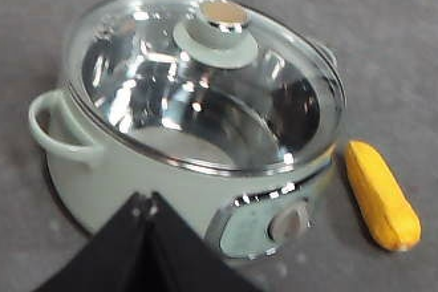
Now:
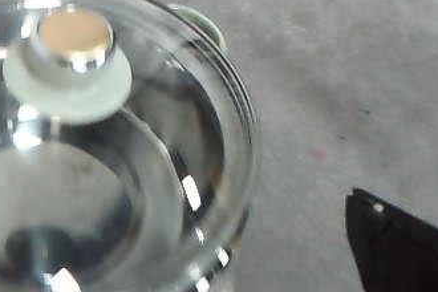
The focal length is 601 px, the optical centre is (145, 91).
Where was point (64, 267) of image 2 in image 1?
hidden
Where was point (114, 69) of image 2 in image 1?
[245, 43]
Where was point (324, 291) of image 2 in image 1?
[394, 282]
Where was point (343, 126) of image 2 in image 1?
out of view
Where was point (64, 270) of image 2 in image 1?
hidden
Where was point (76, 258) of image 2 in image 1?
hidden
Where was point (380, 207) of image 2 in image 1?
on the gripper
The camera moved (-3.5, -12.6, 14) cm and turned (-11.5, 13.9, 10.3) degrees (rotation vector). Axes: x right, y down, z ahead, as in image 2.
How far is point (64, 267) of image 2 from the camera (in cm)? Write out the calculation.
Match in image 1: hidden, so can't triangulate
Depth by eye ≈ 40.0 cm
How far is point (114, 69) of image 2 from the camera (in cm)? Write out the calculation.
Match in image 1: (245, 43)
Lens distortion: small
With the camera's turn undone = (245, 43) rotated by (11.5, -13.9, -10.3) degrees = (78, -86)
Disparity in y = -86 − 69 = -155 px
Pixels from centre = -86 − 91 = -177 px
Depth = (focal length × move down − pixels from centre × move ahead) / disparity = (601 × (-12.6) − (-177) × 14) / (-155) = (-7572.6 − (-2478)) / (-155) = -5094.6 / (-155) = 32.9 cm
